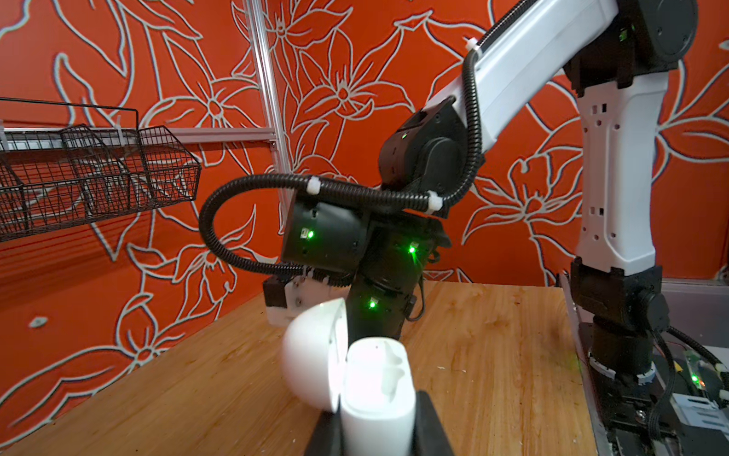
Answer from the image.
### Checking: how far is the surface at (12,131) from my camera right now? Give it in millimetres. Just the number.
453

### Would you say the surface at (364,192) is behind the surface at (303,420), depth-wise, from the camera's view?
no

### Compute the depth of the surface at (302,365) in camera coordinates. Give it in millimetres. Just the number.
81

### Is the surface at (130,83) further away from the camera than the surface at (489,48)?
yes

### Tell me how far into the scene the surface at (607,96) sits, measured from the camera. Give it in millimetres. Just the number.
309

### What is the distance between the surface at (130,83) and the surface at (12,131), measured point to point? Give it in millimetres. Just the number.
208

